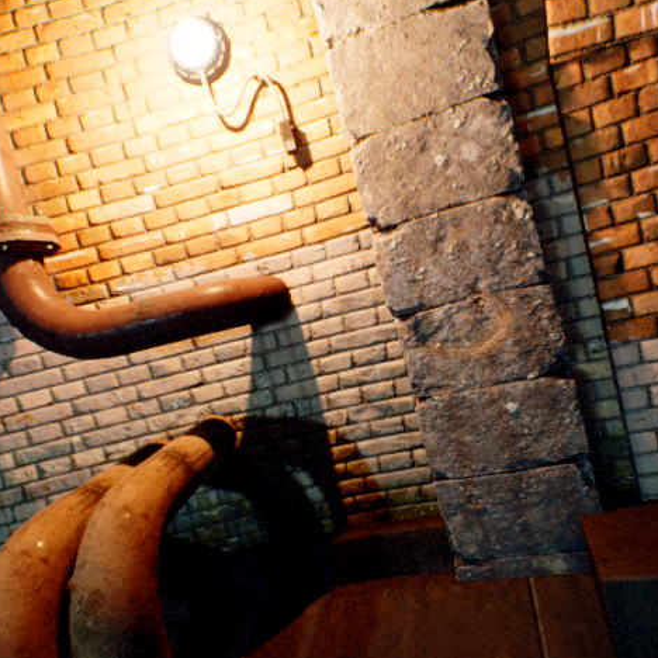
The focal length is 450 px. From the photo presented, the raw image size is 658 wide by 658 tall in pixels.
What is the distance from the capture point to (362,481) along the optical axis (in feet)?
7.47

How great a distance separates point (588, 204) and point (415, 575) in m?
1.85

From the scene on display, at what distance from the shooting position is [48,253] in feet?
7.48

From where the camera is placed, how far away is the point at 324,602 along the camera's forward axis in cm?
214

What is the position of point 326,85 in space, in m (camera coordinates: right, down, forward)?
(0.00, -1.14, 2.15)

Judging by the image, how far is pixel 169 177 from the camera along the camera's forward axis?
92.9 inches

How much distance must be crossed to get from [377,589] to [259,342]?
1.33 m

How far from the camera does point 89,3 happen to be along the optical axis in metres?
2.37

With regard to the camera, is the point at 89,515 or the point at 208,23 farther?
the point at 208,23

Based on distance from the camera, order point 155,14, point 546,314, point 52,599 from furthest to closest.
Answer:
1. point 155,14
2. point 546,314
3. point 52,599

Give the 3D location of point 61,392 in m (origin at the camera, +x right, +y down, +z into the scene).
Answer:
(-1.38, 0.34, 2.48)

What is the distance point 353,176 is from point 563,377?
4.29 ft

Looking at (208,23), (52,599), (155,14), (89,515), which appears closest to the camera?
(52,599)

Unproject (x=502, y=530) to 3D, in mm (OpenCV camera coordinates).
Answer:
(772, 893, 1899)

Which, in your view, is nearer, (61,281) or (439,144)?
(439,144)

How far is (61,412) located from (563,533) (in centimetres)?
252

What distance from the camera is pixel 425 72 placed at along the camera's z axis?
1822 mm

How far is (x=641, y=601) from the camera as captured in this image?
1.36m

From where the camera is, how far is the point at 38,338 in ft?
6.68

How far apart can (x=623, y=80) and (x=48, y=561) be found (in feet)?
8.34

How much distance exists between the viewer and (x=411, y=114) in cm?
186

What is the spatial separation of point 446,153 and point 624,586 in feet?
5.58

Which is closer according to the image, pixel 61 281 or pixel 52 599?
pixel 52 599
